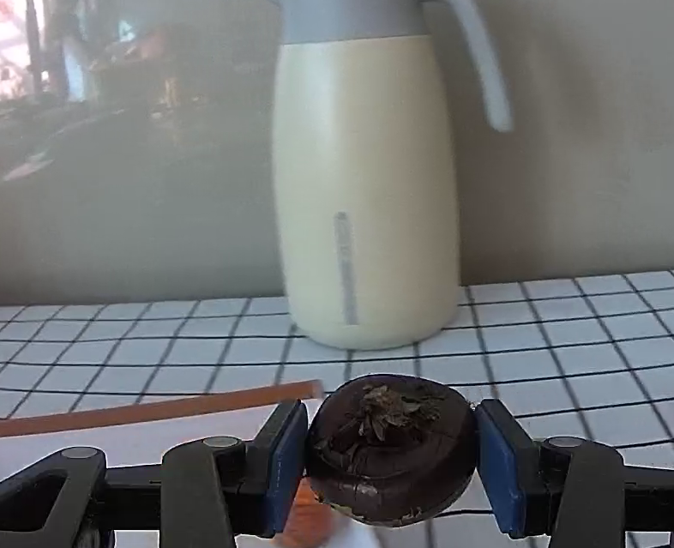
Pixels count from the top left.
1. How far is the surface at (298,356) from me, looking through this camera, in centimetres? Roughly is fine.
47 centimetres.
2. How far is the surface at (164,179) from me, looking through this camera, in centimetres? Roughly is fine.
59 centimetres.
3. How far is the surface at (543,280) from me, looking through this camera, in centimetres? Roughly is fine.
58 centimetres.
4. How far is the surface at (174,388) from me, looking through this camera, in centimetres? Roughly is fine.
44 centimetres.
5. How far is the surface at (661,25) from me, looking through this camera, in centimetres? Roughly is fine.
49 centimetres.
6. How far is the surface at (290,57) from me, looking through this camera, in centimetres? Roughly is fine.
42 centimetres.
